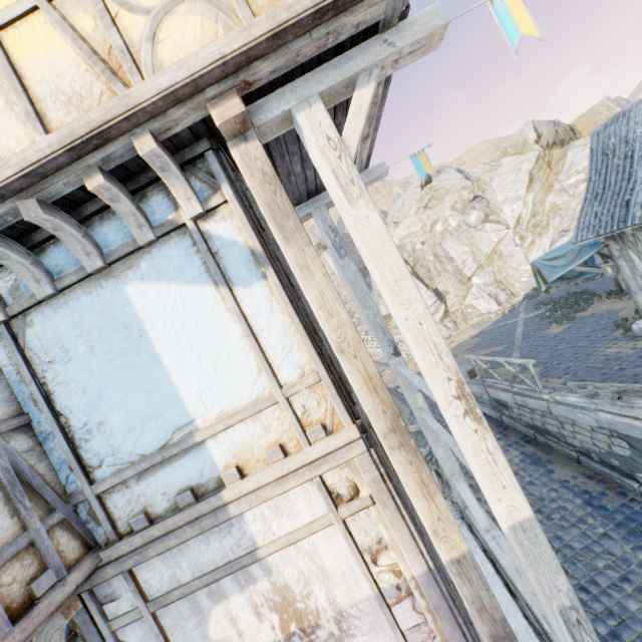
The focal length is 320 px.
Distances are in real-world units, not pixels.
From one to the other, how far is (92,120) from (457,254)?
3536 centimetres

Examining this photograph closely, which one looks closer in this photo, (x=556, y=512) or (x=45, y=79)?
(x=45, y=79)

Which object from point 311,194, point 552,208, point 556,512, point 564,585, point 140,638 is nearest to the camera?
point 564,585

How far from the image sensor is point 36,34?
229 centimetres

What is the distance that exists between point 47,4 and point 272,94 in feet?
5.28

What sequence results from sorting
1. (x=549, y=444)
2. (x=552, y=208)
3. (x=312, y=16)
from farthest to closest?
(x=552, y=208) → (x=549, y=444) → (x=312, y=16)

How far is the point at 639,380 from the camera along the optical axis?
8031 millimetres

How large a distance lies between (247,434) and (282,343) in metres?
0.89

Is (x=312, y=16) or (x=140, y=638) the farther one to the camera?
(x=140, y=638)

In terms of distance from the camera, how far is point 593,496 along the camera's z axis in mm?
8062

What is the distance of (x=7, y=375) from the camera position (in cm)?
298

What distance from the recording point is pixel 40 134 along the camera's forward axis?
227 centimetres

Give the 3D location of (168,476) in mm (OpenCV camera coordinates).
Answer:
(-1410, 1438, 2959)

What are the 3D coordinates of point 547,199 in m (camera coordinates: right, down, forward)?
(19.61, -10.57, 27.83)

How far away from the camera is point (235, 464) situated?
116 inches

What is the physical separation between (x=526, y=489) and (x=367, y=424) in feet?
28.0

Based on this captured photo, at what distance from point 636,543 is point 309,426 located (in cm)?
871

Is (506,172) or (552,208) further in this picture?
(506,172)

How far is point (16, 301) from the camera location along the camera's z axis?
2957 millimetres

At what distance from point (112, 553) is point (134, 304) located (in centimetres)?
229

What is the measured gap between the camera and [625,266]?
384 inches

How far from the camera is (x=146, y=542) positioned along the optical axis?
2928mm

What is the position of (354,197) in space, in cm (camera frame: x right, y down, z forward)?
(28, -102, 265)
